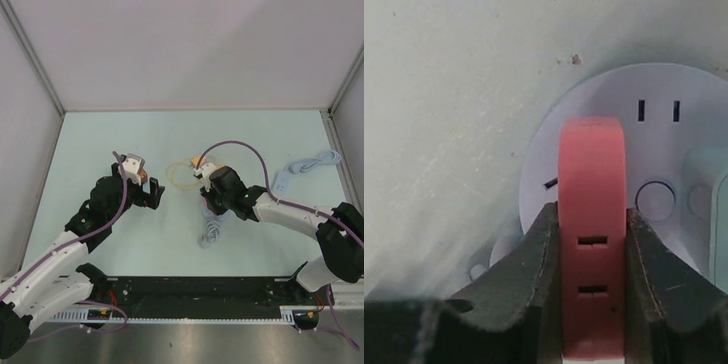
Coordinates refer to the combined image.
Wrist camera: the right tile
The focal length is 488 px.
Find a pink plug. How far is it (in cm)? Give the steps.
Location: (591, 160)
Edges: (561, 238), (625, 238)
Apparent size = 625 - 561 = 64 px
Real size ≈ 1.6 cm
Distance = focal length × real size / apparent size = 488 × 1.6 / 64 = 12.2 cm
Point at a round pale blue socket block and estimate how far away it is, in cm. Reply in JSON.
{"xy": [662, 89], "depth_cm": 17.4}
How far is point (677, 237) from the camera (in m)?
0.18
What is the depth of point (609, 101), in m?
0.17
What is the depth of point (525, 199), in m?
0.18
